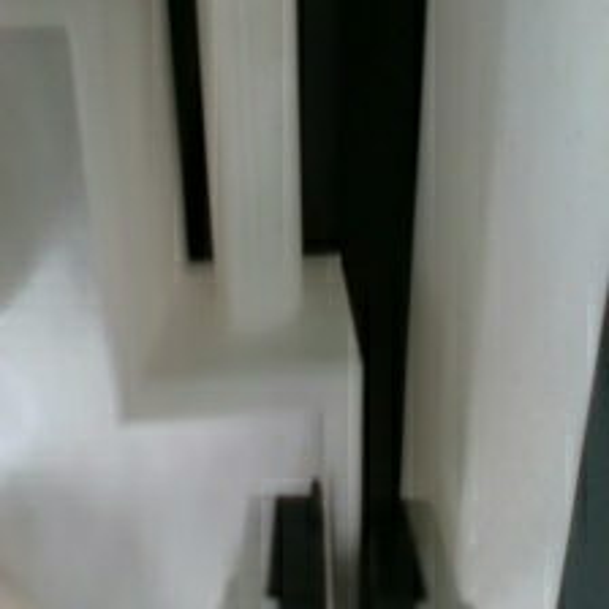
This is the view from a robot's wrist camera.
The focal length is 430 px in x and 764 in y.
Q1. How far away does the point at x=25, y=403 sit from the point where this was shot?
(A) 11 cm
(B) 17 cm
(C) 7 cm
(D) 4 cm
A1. A

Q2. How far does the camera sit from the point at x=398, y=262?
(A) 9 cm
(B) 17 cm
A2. A

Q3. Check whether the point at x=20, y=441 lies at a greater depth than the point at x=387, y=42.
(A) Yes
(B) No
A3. A

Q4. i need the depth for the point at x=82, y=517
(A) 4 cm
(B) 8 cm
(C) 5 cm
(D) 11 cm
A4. D

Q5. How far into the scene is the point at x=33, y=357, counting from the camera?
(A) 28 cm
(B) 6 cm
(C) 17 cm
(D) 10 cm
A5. D

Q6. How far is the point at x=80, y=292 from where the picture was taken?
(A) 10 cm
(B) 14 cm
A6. A

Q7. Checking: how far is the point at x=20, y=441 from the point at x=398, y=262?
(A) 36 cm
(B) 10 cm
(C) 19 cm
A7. B

